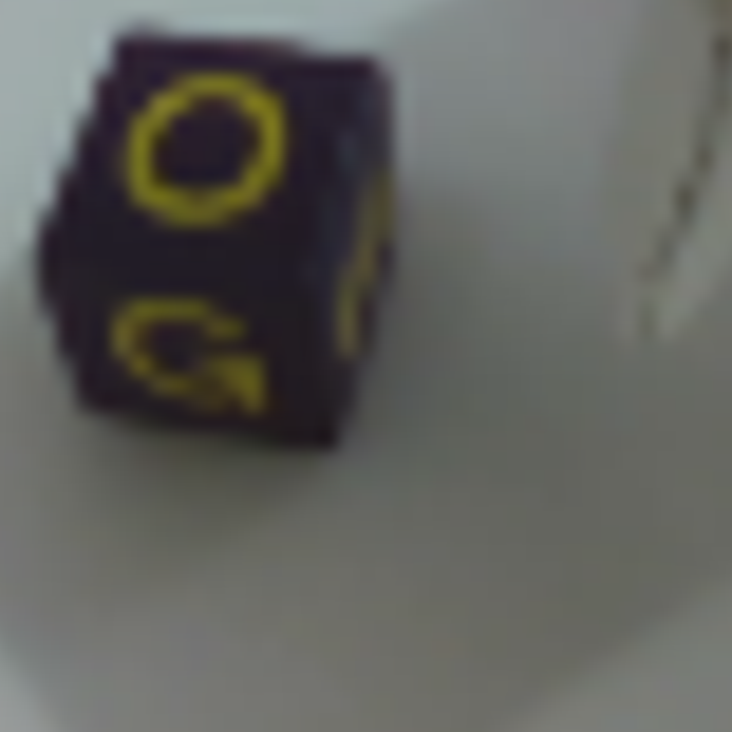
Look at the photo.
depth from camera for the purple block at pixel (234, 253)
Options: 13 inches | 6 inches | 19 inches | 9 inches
9 inches
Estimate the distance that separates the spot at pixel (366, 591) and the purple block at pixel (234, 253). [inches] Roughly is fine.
2 inches
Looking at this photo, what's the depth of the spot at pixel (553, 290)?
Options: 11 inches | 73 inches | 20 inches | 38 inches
11 inches
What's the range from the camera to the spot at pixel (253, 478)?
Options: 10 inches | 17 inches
10 inches
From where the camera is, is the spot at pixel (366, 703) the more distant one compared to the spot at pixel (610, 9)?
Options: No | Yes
No
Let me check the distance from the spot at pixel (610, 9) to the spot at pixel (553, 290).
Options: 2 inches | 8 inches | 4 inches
2 inches
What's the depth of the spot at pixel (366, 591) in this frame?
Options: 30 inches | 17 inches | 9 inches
9 inches
